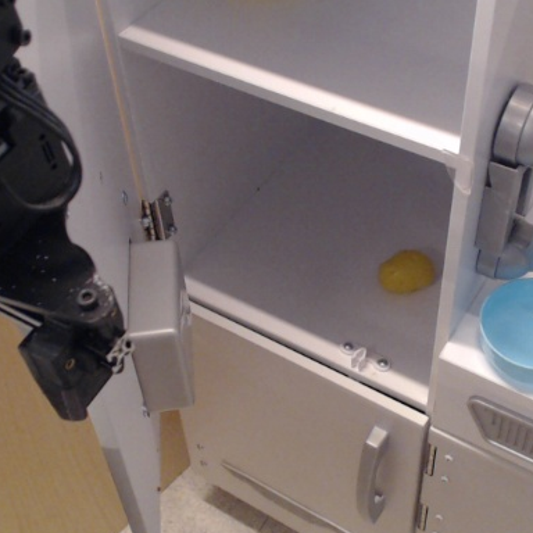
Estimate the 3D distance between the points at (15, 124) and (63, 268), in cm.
4.1
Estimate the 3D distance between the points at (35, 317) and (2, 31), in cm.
8.6
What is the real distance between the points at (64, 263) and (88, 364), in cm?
3.5
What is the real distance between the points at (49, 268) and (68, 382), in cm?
3.5
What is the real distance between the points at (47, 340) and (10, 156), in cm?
5.3
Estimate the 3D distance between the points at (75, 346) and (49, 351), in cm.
0.8
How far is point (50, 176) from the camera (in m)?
0.241
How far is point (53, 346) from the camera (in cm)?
23.6
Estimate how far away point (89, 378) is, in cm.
27.4
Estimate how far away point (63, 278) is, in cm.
23.2
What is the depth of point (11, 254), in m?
0.237
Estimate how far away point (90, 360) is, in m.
0.245
